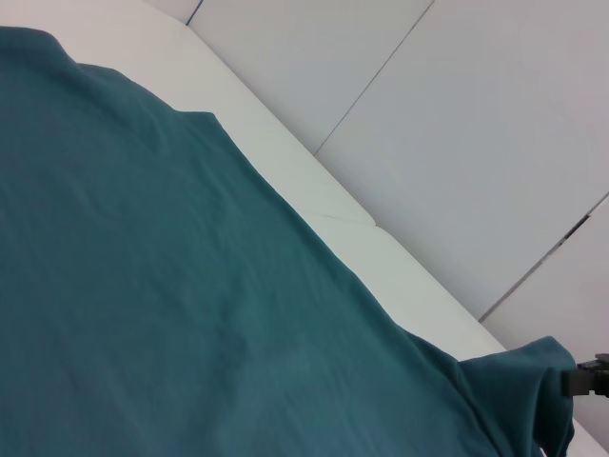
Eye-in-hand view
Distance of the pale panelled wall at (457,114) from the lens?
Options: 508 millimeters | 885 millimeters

885 millimeters

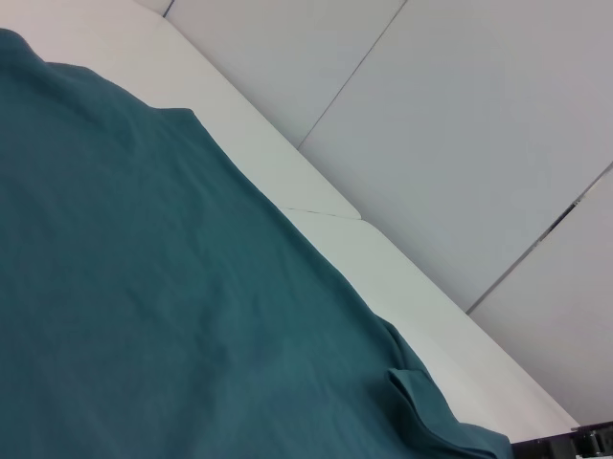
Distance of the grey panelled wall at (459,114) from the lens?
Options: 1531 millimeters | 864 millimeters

864 millimeters

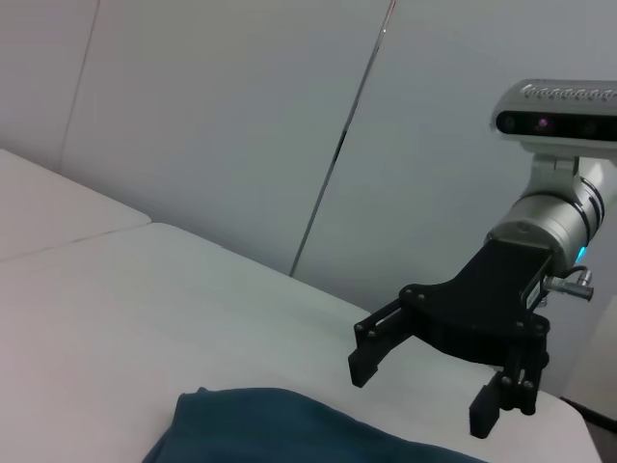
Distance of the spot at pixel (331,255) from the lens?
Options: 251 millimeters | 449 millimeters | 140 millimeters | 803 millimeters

803 millimeters

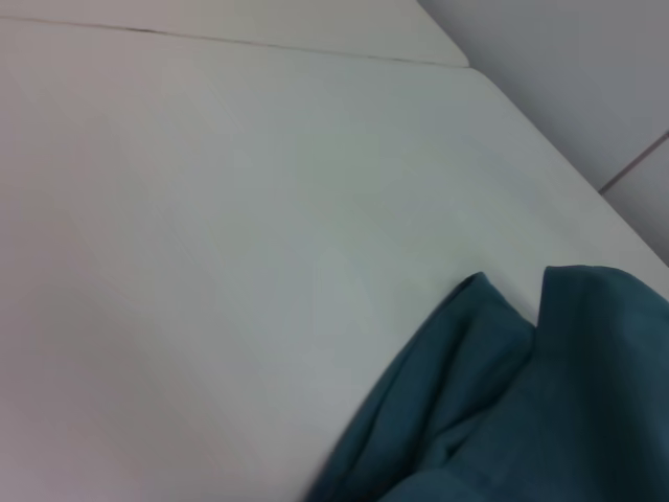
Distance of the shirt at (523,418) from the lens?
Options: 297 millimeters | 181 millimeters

297 millimeters

